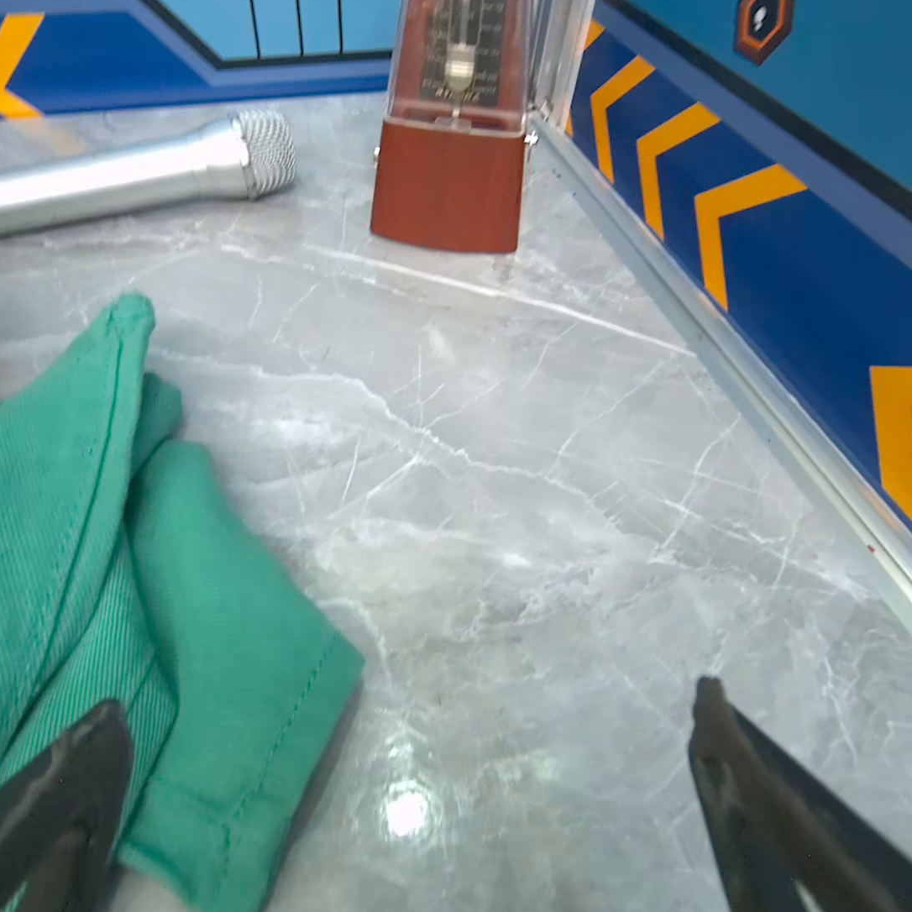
> In the wrist camera, up or down from the end effector centerline, how far is the silver microphone? Round it.
Up 6 cm
> What's the approach distance from the fingertips to the silver microphone? Round it.
31 cm
> sideways offset the silver microphone vs gripper
Round it.
Left 11 cm
